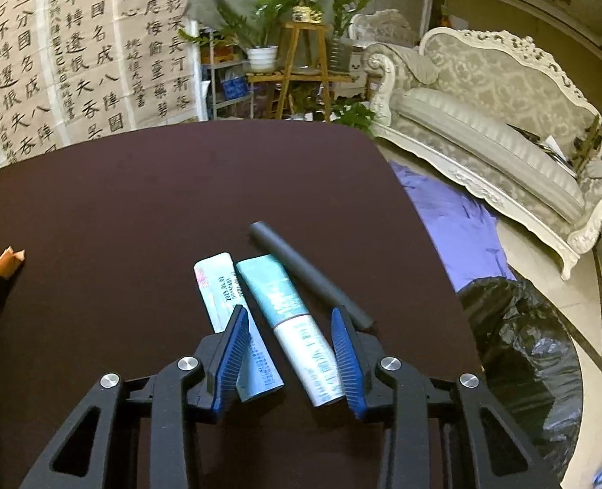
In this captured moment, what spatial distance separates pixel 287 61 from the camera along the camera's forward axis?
41.49 inches

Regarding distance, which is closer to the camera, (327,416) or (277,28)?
(327,416)

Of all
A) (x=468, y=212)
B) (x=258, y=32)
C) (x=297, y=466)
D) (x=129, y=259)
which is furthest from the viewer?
(x=468, y=212)

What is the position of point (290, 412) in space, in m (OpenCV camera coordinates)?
(-0.004, 0.077, 0.105)

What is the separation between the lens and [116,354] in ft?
0.361

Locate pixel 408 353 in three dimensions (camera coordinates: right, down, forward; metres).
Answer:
(0.059, 0.059, 0.129)

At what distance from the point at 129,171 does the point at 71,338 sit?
0.182 metres

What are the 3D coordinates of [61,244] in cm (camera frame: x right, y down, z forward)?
(-19.9, -0.1, 15.6)

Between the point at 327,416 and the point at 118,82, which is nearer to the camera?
the point at 327,416

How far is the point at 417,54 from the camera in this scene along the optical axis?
1.396 meters

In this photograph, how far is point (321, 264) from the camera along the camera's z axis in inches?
6.52

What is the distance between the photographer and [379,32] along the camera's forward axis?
229.3 centimetres

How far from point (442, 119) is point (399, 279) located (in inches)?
56.47

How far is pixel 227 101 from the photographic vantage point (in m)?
1.355

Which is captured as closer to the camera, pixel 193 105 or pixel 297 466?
pixel 297 466

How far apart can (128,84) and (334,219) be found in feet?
3.550

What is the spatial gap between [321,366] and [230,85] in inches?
62.62

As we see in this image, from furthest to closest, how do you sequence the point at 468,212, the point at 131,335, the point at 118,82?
the point at 468,212 > the point at 118,82 > the point at 131,335

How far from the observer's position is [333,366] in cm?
11.2

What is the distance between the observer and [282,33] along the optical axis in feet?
3.340

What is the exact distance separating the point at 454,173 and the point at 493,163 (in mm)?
263

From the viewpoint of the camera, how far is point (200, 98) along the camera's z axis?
1048mm

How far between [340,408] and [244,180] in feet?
0.611
